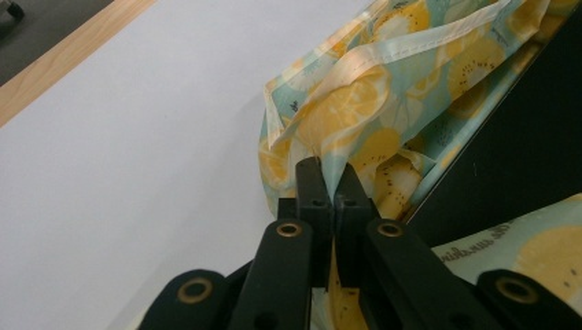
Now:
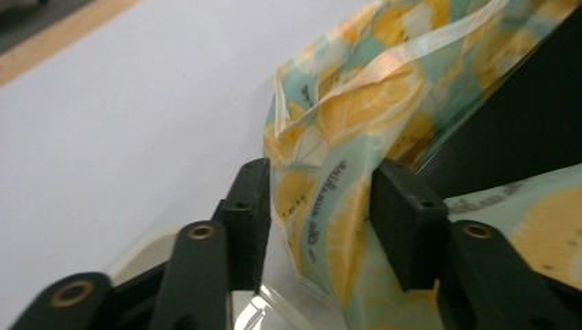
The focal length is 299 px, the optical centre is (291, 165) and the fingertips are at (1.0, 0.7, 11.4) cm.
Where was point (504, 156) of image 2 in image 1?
[491, 203]
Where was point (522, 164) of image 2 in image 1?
[509, 211]
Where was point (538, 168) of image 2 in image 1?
[521, 210]
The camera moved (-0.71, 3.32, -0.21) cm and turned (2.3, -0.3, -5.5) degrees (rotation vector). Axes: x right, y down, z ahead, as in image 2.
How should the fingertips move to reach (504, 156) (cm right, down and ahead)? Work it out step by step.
In image 1: (491, 203)
Lens distortion: small
Corrected for the turn = (491, 203) rotated by (-2.3, 0.3, 5.5) degrees = (490, 235)
Disparity in y = 235 - 156 = 79 px
Pixels from centre = 235 - 165 = 70 px
Depth = (focal length · move down - pixels from centre · move ahead) / disparity = (299 · 3.32 - 70 · (-0.21)) / 79 = (992.68 - (-14.7)) / 79 = 1007.38 / 79 = 12.8 cm
Right of the camera = (x - centre x) · depth / focal length = (504 - 291) · 12.8 / 299 = 9.1 cm
Down from the camera = (y - centre y) · depth / focal length = (156 - 165) · 12.8 / 299 = -0.4 cm
From the fingertips = (right, down, depth) - fingertips = (9.1, -0.4, 12.8) - (1.0, 0.7, 11.4) = (8.1, -1.1, 1.4) cm
Between the fingers? no
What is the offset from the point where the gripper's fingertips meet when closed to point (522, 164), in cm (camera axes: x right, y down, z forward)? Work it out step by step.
In image 1: (509, 211)
Lens distortion: small
Corrected for the turn = (509, 211) rotated by (-2.3, 0.3, 5.5) degrees = (507, 245)
Disparity in y = 245 - 164 = 81 px
Pixels from centre = 245 - 165 = 80 px
Depth = (focal length · move down - pixels from centre · move ahead) / disparity = (299 · 3.32 - 80 · (-0.21)) / 81 = (992.68 - (-16.8)) / 81 = 1009.48 / 81 = 12.5 cm
Right of the camera = (x - centre x) · depth / focal length = (522 - 291) · 12.5 / 299 = 9.7 cm
Down from the camera = (y - centre y) · depth / focal length = (164 - 165) · 12.5 / 299 = 0.0 cm
From the fingertips = (right, down, depth) - fingertips = (9.7, 0.0, 12.5) - (1.0, 0.7, 11.4) = (8.7, -0.7, 1.1) cm
Between the fingers? no
